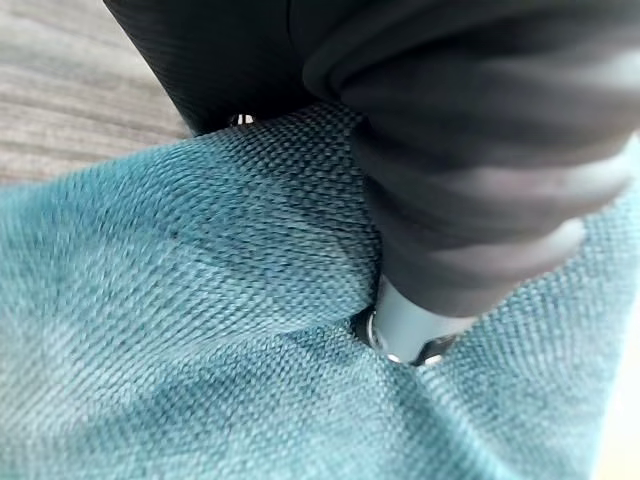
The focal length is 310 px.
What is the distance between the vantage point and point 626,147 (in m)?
0.066

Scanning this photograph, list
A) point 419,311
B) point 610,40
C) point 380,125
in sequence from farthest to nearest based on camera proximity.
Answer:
1. point 419,311
2. point 380,125
3. point 610,40

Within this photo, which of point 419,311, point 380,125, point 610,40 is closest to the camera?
point 610,40

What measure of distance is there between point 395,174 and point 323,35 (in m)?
0.035

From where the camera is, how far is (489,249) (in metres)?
0.078

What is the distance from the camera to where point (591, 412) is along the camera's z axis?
0.331ft

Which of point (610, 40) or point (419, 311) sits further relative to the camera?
point (419, 311)

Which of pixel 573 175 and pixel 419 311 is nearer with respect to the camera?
pixel 573 175

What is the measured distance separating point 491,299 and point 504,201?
34 millimetres

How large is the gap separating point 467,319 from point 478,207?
0.041 metres

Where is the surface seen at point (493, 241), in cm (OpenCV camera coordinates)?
(4.0, -0.4, 7.6)

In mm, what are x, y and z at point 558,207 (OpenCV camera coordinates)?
(49, -11, 66)

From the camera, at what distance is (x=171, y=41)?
108mm

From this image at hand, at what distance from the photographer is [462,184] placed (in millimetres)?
67

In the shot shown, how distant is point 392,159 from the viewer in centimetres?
7.4

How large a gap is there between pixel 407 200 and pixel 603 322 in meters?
0.079

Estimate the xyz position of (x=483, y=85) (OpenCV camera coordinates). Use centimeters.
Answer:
(2.8, -3.0, 5.5)

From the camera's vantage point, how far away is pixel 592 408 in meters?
0.101

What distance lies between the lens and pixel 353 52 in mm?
65

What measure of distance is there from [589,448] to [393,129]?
0.402ft

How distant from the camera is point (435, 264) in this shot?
8.5cm

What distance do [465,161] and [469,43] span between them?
0.021 meters
